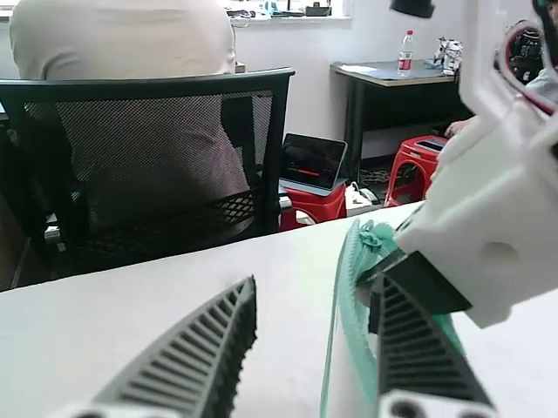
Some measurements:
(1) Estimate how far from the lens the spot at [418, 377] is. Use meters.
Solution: The depth is 0.090 metres.
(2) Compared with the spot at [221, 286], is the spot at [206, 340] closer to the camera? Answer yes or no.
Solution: Yes.
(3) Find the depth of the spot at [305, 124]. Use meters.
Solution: It's roughly 2.586 metres from the lens.
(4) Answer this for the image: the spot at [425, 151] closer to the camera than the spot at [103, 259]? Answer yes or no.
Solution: No.
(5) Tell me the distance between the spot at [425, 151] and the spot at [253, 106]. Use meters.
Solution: 1.316 metres
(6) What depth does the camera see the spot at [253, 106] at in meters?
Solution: Close to 0.758 metres.
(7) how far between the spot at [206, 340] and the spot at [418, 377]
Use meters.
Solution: Roughly 0.050 metres.
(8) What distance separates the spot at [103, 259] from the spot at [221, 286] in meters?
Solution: About 0.428 metres apart.
